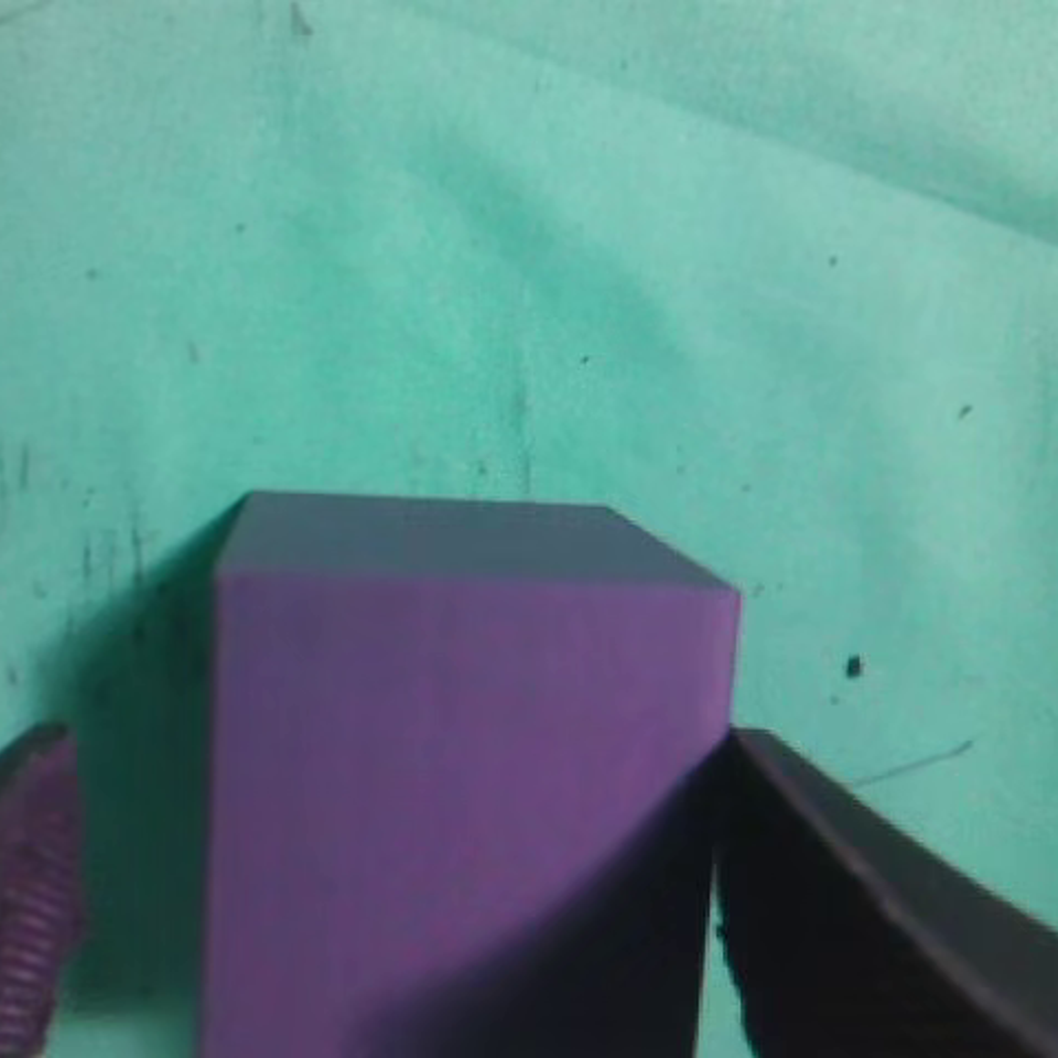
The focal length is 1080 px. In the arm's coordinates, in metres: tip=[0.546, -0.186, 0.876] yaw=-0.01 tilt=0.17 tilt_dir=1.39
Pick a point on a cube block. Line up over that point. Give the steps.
Cube block: at (466, 772)
Spot straight below the gripper: (389, 716)
Error right in the image ≈ 0.008 m
Error up in the image ≈ -0.004 m
Image right, in the arm's axes = (cos(yaw), sin(yaw)) = (cos(-0.01), sin(-0.01)) = (1.000, -0.010)
Image up, in the arm's axes = (-sin(yaw), cos(yaw)) = (0.010, 1.000)
Move = error right × image right + error up × image up = 0.008 × (1.000, -0.010) + (-0.004) × (0.010, 1.000) = (0.008, -0.004) m
New position = tip + move = (0.546, -0.186) + (0.008, -0.004) = (0.554, -0.190) m
Distance to move = √(0.008² + (-0.004)²) = 0.009 m
Lined up before the move (within 0.02 m)? 0.009 < 0.02, so yes
